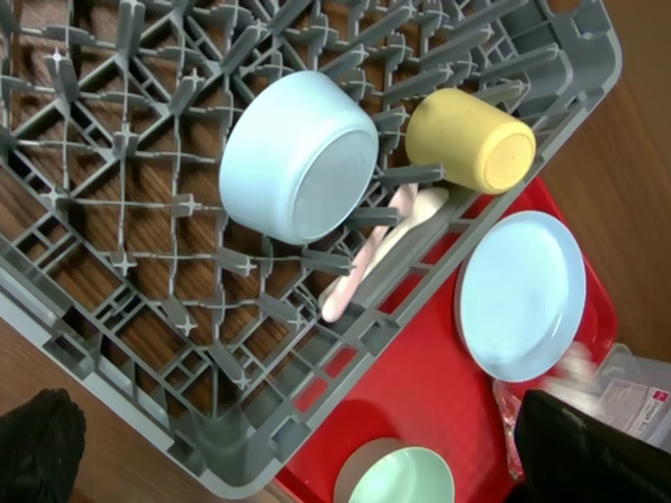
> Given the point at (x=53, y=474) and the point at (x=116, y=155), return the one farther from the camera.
The point at (x=116, y=155).
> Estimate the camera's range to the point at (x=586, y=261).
Approx. 54.8 centimeters.
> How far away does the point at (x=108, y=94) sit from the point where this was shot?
Approx. 30.5 centimeters.
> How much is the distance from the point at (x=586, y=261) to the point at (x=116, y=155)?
Approx. 51.2 centimeters.
